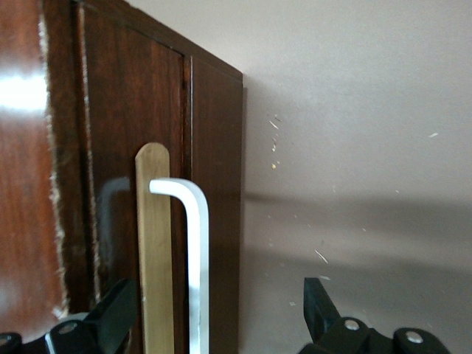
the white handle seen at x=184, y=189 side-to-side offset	Left: 1.8 cm
